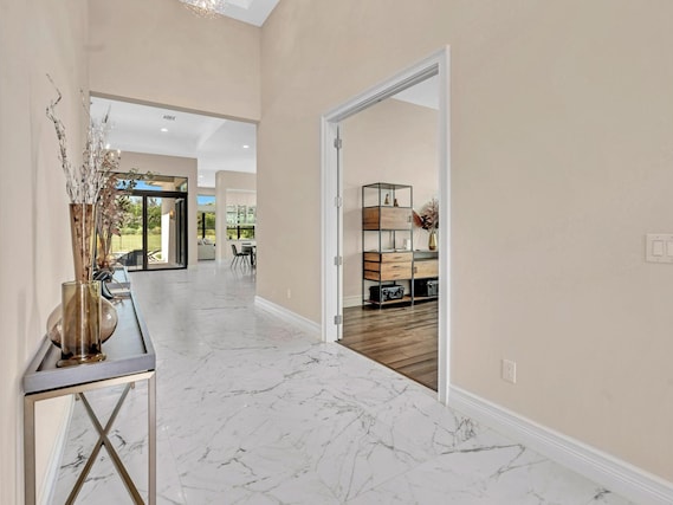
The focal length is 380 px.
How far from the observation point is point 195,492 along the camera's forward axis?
5.51ft

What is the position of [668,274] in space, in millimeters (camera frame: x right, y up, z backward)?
(1344, -91, -1539)

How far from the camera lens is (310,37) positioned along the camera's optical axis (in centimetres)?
407

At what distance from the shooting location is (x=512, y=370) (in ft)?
6.97

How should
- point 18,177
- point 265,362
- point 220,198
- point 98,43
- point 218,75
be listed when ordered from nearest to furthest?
1. point 18,177
2. point 265,362
3. point 98,43
4. point 218,75
5. point 220,198

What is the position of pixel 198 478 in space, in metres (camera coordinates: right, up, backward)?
(-0.64, -1.05, -1.78)

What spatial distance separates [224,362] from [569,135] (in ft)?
9.77

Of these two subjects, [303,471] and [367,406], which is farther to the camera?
[367,406]

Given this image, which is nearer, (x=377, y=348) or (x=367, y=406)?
(x=367, y=406)

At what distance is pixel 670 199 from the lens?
5.00ft

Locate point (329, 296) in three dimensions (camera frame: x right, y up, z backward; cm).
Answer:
(-7, -45, -390)

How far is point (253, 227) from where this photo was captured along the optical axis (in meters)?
14.5

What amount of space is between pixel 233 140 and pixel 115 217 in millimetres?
6136

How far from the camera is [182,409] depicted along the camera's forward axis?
2444 millimetres

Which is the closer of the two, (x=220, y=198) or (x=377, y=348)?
(x=377, y=348)

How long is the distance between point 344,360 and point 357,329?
106 cm

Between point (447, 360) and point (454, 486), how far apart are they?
89 centimetres

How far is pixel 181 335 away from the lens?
4.16 meters

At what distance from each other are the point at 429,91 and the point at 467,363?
4.57 meters

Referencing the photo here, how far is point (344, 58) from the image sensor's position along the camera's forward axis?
3.52 m

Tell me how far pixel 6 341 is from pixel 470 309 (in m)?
2.18

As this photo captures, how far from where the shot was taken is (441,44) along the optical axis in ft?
8.22

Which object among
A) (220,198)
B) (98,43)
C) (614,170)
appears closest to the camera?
(614,170)
